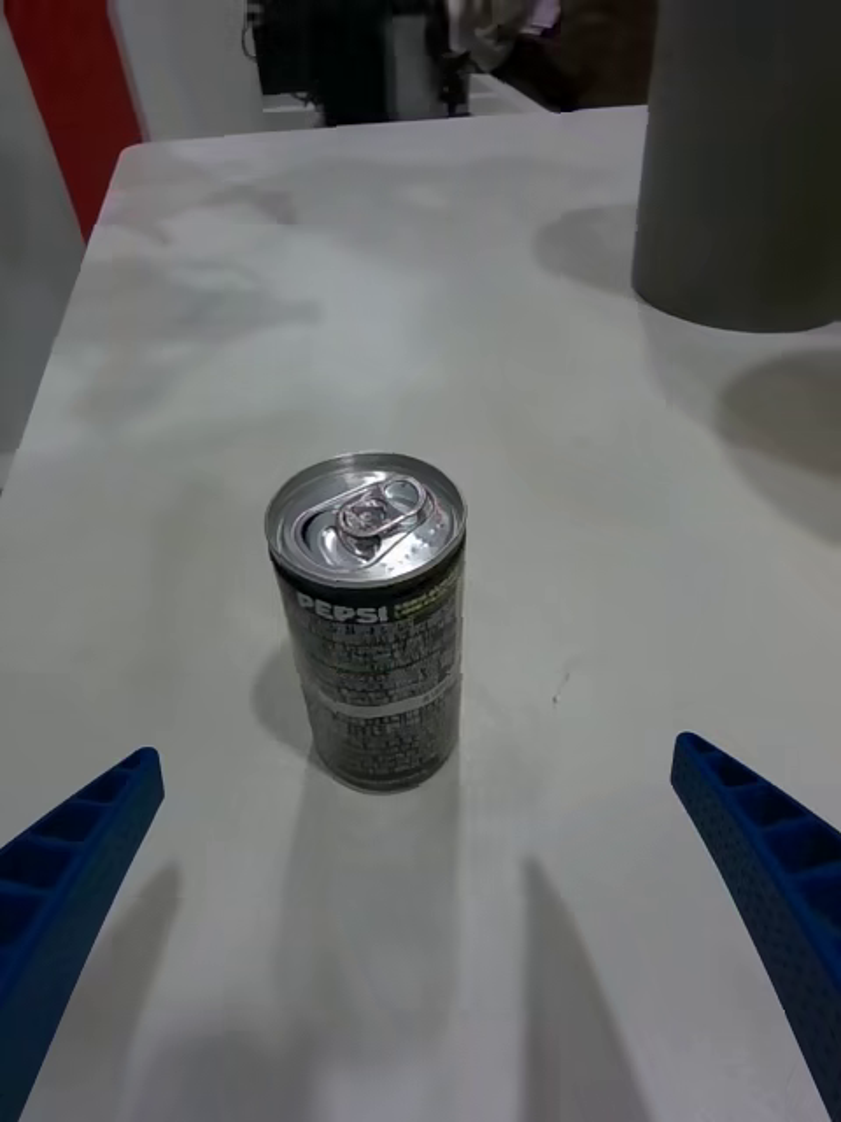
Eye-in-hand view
Prompt: What is the distance between the camera and the can?
Response: around 175 mm

Prompt: How wide is the can, for grasping purposes?
Response: around 48 mm

